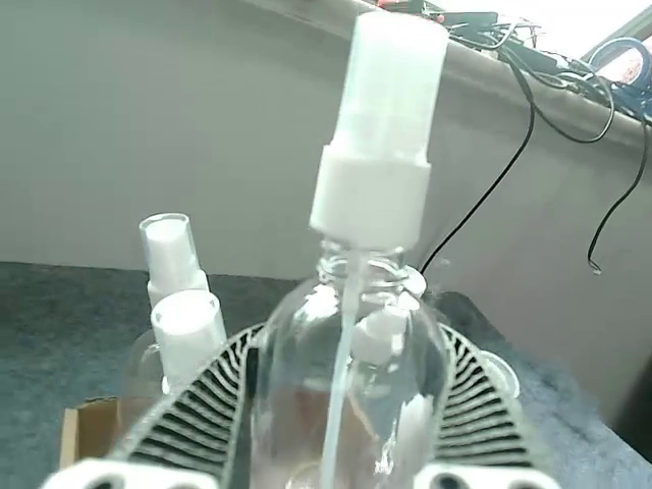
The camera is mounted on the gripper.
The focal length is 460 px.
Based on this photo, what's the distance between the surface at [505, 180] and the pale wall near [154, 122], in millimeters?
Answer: 392 mm.
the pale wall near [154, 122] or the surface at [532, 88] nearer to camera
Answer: The pale wall near [154, 122].
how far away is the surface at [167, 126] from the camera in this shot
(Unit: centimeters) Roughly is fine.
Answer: 38 cm.
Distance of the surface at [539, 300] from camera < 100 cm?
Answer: Yes.
